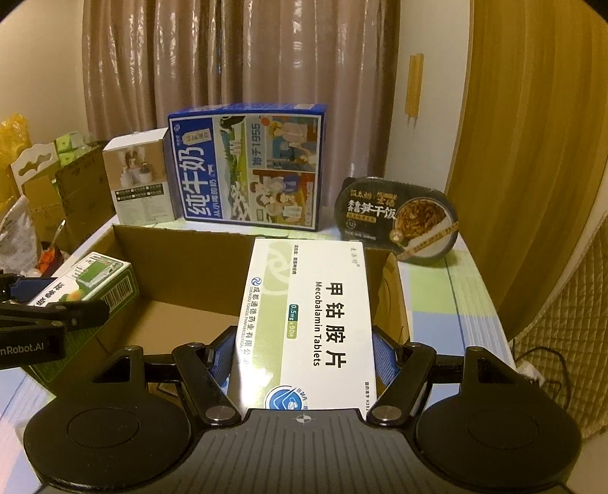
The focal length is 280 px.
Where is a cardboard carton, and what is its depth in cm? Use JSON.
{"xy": [190, 276], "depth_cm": 31.5}
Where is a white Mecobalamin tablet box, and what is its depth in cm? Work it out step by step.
Pixel: (304, 350)
Opposite edges: (238, 326), (370, 329)
Size in the image = sqrt((370 - 238)**2 + (329 - 326)**2) = 132 px
Real size ~ 6.0 cm
Depth = focal length * real size / size in the image = 280 * 6.0 / 132 = 12.7 cm
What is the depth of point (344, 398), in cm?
10.3
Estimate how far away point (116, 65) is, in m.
1.055
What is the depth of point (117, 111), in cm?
124.3
